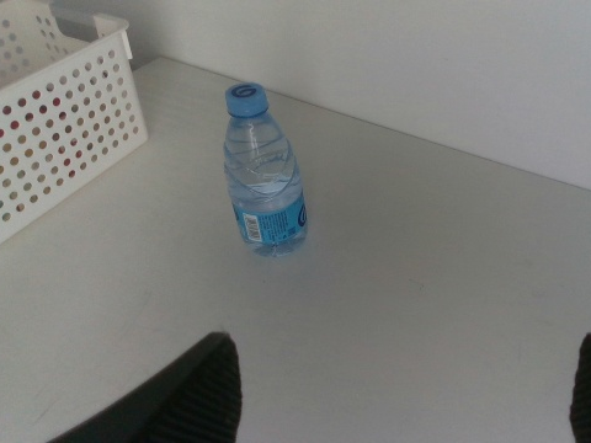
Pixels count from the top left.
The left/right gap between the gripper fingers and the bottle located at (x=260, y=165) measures 106 mm to the left.
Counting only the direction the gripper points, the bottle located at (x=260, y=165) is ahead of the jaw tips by 351 mm.
